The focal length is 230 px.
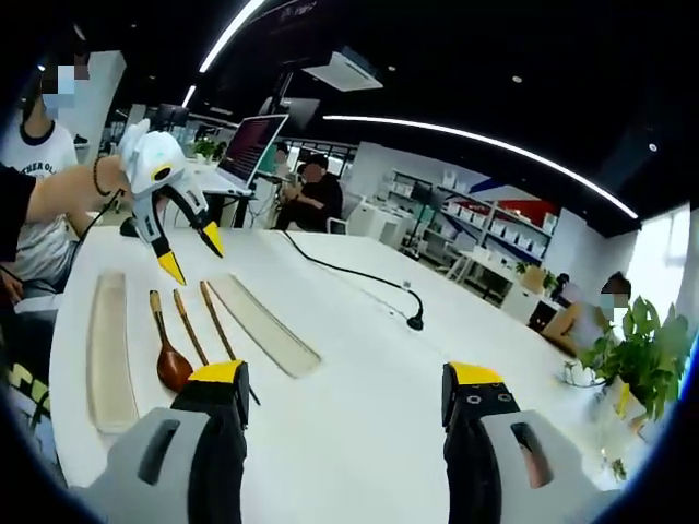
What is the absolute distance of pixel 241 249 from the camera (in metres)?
0.507

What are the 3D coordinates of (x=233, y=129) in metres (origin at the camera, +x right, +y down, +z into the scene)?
(-2.545, -2.979, 4.089)

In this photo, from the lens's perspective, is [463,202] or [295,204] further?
[463,202]

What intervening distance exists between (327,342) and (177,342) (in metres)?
0.207

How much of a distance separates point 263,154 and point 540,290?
9.341 feet

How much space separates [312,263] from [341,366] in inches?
13.47

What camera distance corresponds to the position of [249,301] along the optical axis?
0.341 metres

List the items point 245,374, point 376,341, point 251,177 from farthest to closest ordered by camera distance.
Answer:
1. point 251,177
2. point 376,341
3. point 245,374

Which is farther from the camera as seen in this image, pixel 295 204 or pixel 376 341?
pixel 295 204

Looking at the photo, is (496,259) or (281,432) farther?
(496,259)

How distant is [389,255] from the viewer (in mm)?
959

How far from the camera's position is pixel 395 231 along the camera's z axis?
153.03 inches

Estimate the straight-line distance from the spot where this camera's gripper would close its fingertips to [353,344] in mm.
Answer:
222

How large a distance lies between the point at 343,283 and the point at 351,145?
569.2cm

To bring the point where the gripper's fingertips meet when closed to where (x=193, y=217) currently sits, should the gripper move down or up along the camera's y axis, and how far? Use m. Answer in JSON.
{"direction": "up", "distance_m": 0.112}

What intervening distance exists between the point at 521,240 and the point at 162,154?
16.031ft

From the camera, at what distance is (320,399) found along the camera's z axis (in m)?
0.221

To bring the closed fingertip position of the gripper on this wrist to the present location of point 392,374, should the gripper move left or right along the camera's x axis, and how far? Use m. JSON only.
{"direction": "right", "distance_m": 0.054}

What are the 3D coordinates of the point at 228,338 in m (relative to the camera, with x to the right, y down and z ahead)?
(-0.148, 0.097, 0.251)

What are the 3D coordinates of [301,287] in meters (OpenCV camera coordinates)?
(-0.089, 0.051, 0.449)

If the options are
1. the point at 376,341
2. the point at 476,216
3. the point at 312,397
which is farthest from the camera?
the point at 476,216

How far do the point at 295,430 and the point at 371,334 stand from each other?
229 mm

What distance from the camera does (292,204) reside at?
2.397m

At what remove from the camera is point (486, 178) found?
4005 mm

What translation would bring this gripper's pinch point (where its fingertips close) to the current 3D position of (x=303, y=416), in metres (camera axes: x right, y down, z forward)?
(-0.055, 0.100, 0.064)

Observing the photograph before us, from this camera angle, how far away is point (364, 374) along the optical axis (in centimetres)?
27.9

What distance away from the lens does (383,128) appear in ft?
15.261
